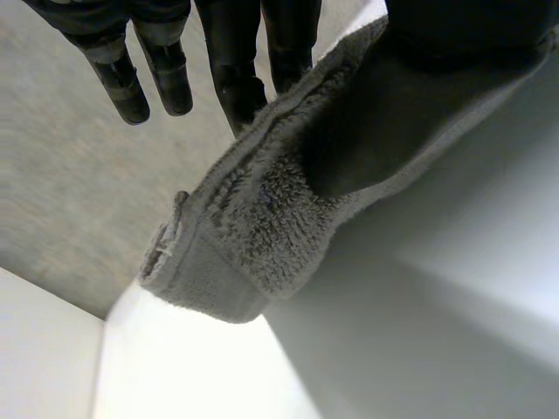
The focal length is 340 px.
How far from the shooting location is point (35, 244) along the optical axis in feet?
1.994

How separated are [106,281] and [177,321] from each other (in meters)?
0.325

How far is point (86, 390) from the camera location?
47.4 centimetres

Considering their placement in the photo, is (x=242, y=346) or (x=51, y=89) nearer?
(x=242, y=346)

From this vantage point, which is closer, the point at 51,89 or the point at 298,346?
the point at 298,346

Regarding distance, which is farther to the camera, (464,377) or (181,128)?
(181,128)

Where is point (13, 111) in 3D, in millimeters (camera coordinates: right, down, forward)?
(-437, -166, 557)

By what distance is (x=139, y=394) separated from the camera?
378 millimetres

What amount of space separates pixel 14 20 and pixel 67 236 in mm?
358

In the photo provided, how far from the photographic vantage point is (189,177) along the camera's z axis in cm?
69.0

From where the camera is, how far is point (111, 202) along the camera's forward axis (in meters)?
0.643

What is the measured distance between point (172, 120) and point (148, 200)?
163 mm

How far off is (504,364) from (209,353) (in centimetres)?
25.7

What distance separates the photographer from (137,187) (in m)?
0.656

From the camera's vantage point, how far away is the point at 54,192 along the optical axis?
0.604m

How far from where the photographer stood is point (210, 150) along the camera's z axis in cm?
69.5

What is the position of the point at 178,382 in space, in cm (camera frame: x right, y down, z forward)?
(-10.2, 17.1, 34.2)

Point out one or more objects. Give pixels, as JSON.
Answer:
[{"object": "thick cloth", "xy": [254, 235]}]
